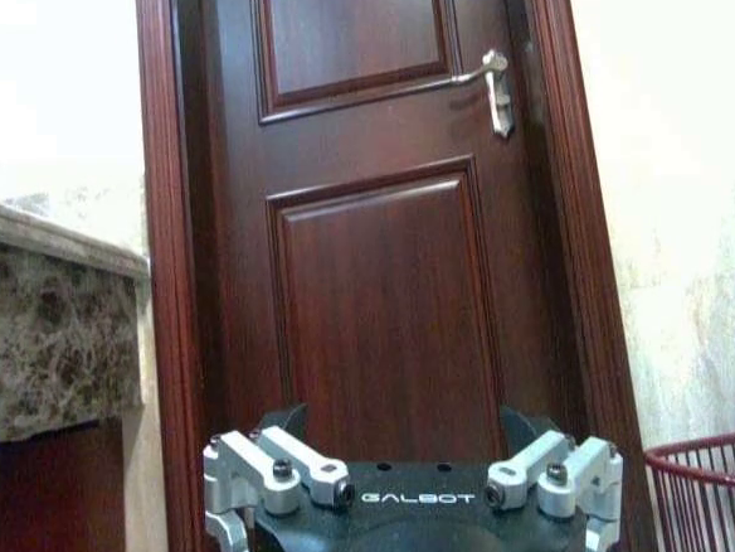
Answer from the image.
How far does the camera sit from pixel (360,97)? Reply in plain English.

Pixel (360,97) sits 93.1 cm from the camera.

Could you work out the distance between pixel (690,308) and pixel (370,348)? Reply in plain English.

The actual distance between pixel (690,308) and pixel (370,348) is close to 61.3 cm.

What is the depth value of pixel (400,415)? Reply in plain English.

The depth of pixel (400,415) is 85.7 cm.

